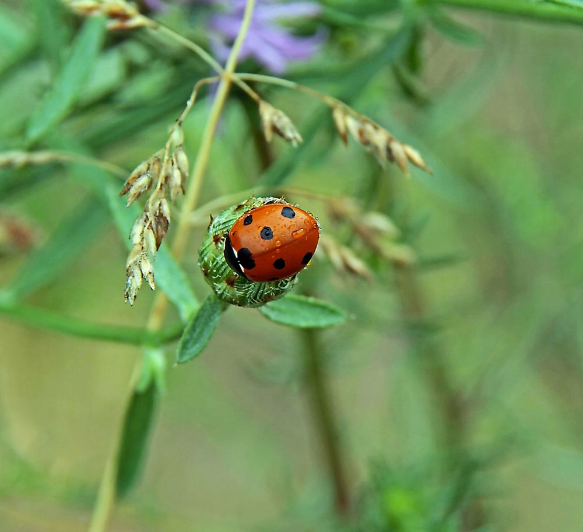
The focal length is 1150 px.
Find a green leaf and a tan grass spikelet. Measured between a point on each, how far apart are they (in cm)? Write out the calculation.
Green leaf: pixel (68, 81), depth ≈ 9.8 cm
Tan grass spikelet: pixel (375, 140), depth ≈ 8.5 cm
Gap across the image ≈ 2.6 cm
Depth gap = 9.8 − 8.5 = 1.3 cm
Distance = √(gap across the image² + depth gap²) = √(2.6² + 1.3²) = 2.9 cm
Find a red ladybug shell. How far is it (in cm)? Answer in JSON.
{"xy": [271, 242], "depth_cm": 7.7}
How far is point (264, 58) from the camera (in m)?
0.107
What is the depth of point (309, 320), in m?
0.083
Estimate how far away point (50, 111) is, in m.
0.098
